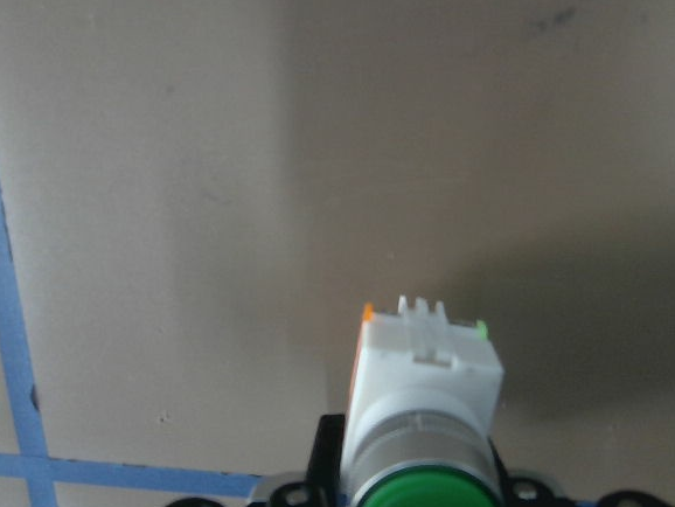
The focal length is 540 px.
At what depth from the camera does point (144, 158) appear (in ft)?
0.50

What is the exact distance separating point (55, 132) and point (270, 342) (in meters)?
0.09

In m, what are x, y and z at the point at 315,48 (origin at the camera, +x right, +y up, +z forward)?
(-0.005, 0.052, 0.137)

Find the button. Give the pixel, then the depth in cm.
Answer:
(423,374), 12.1 cm

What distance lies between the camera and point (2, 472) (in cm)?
19.6

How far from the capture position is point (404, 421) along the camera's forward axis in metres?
0.12

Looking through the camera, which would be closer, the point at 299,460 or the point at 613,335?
the point at 613,335

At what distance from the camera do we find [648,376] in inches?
6.20

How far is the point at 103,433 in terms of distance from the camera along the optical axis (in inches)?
7.29

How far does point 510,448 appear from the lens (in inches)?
6.71

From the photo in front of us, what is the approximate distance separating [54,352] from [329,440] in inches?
3.85

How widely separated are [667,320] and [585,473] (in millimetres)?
57

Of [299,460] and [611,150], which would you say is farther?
[299,460]

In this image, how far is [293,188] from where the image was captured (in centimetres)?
15.0

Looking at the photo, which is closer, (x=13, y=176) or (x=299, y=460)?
(x=13, y=176)

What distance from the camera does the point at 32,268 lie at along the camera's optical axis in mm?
167

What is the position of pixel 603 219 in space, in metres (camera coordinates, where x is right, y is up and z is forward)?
(0.072, 0.009, 0.144)

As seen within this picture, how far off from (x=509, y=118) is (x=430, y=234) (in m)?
0.04
